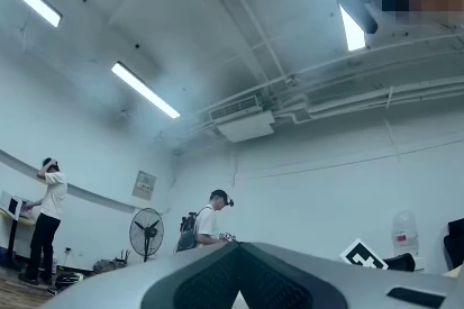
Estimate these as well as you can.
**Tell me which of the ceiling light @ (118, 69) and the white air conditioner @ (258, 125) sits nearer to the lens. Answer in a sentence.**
Checking the ceiling light @ (118, 69) against the white air conditioner @ (258, 125), the one with less depth is the ceiling light.

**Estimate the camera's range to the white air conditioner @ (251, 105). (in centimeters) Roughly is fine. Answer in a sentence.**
The depth at the white air conditioner @ (251, 105) is 244 centimeters.

